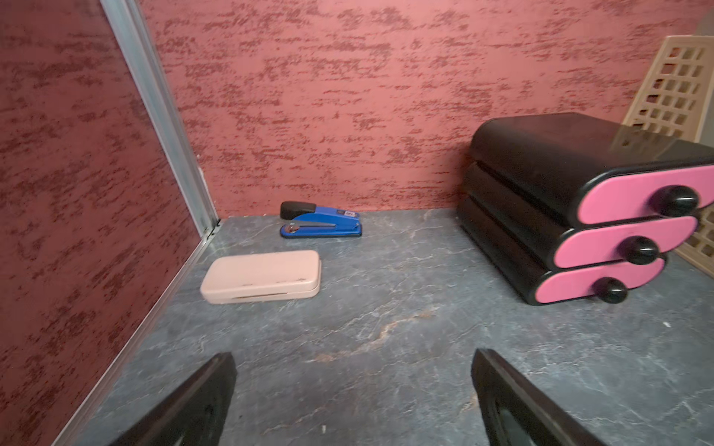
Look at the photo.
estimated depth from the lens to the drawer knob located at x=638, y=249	0.272 m
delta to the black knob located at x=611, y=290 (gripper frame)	0.313 m right, then 0.121 m down, then 0.174 m forward
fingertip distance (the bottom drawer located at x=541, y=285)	0.316 m
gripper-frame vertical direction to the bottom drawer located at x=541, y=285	Down
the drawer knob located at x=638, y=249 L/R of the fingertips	Right
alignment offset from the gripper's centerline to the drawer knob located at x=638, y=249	0.309 m right, then 0.061 m down
